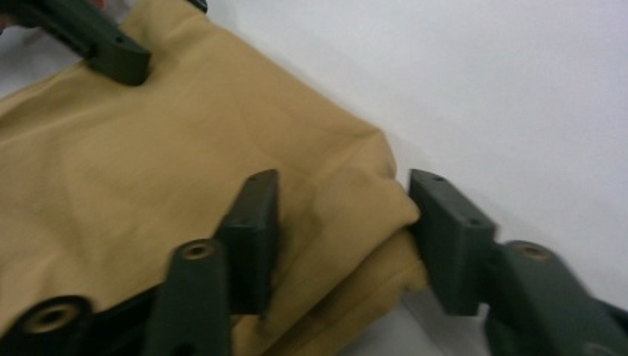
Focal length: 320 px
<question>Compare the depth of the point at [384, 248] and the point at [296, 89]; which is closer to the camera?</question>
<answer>the point at [384, 248]</answer>
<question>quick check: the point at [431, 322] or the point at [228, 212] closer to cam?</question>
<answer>the point at [228, 212]</answer>
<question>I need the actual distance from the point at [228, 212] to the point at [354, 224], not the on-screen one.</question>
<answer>about 0.033 m</answer>
